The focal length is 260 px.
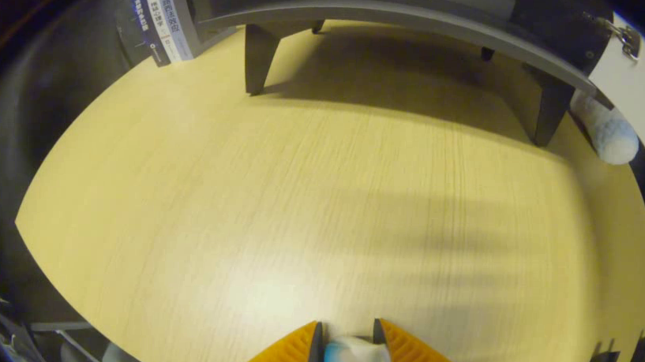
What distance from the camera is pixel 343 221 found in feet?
0.56

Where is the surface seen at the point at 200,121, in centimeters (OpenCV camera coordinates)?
(-13.5, -8.2, 26.0)

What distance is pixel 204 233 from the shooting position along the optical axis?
17.7 cm

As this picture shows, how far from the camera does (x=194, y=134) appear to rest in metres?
0.25

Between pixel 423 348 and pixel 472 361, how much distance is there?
6.2cm

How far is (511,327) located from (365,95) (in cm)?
26.3

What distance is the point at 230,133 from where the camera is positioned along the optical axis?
237 millimetres

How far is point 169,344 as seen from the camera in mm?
128

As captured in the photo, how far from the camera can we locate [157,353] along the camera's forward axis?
123 millimetres

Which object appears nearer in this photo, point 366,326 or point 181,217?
point 366,326

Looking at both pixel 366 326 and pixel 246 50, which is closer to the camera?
pixel 366 326

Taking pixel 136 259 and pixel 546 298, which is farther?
pixel 136 259

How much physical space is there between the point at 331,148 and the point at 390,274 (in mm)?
120

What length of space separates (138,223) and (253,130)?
145 mm

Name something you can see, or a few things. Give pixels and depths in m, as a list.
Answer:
- light wooden tabletop (312, 194): 0.186 m

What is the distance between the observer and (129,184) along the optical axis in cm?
22.4

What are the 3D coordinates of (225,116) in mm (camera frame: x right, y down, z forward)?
(-103, -82, 256)

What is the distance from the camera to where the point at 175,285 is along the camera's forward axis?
6.11 inches
